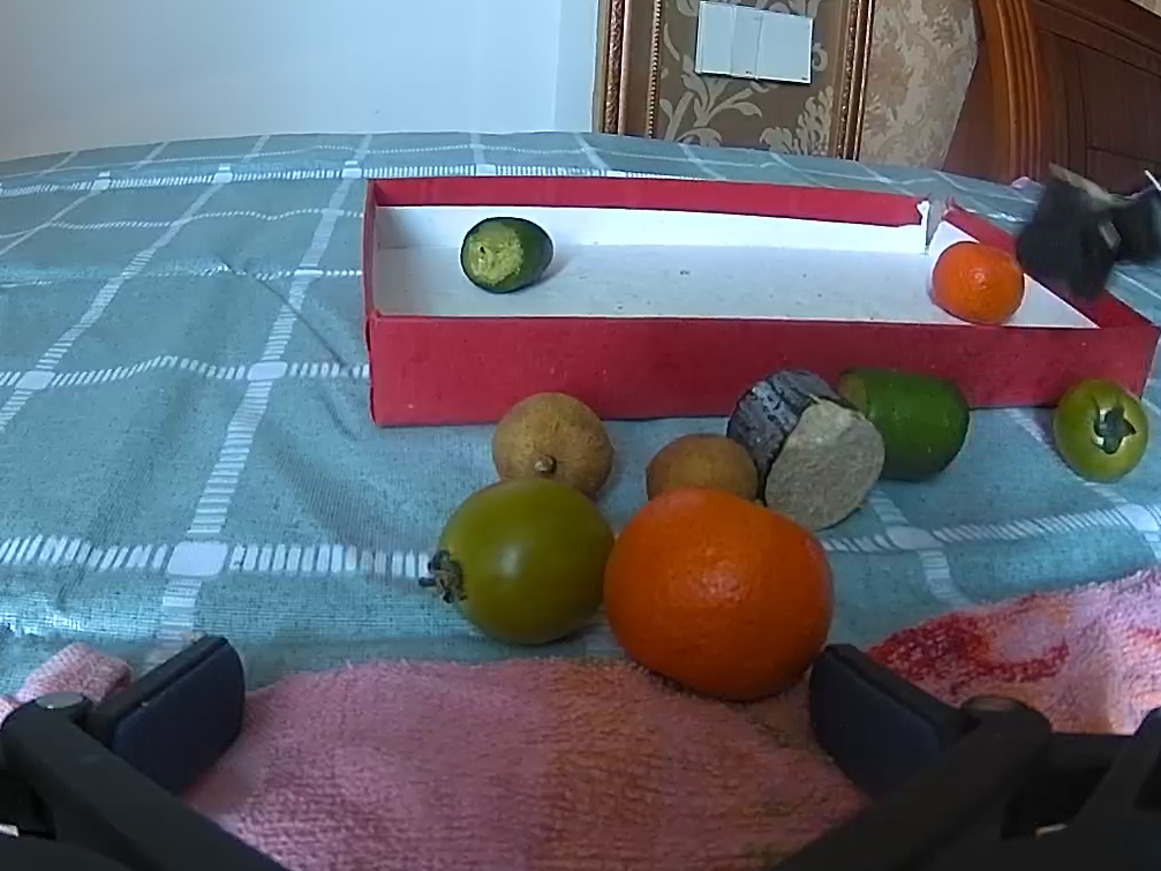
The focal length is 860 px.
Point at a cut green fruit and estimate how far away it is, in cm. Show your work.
Position in the image: (506, 254)
Edges: (460, 255), (552, 255)
Size in the image = 552 - 460 = 92 px
True size: about 3.8 cm
Distance from the camera = focal length * true size / size in the image = 860 * 3.8 / 92 = 35.5 cm
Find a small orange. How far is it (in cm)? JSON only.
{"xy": [975, 279], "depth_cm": 34.5}
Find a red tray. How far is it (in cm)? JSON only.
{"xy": [668, 377], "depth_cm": 25.0}
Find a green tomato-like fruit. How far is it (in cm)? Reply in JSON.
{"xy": [524, 560], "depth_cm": 15.7}
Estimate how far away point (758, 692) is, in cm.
14.2
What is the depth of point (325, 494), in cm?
21.6
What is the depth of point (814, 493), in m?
0.207
